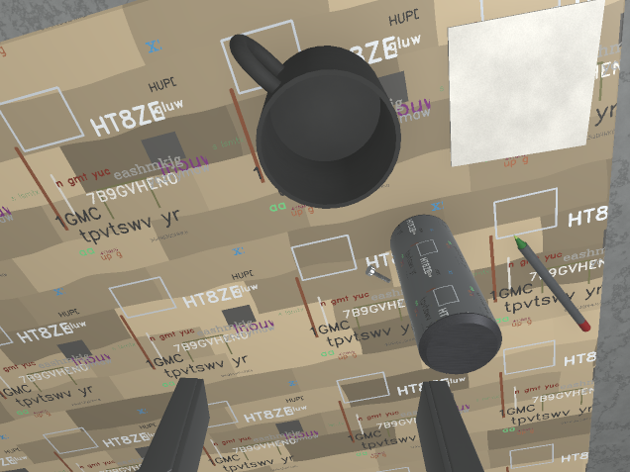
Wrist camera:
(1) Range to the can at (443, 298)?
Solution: 30.0 centimetres.
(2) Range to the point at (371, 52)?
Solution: 32.9 centimetres.
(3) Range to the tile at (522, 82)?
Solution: 33.8 centimetres.
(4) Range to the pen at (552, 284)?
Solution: 42.6 centimetres.
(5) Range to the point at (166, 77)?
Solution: 33.6 centimetres.
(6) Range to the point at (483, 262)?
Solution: 42.4 centimetres.
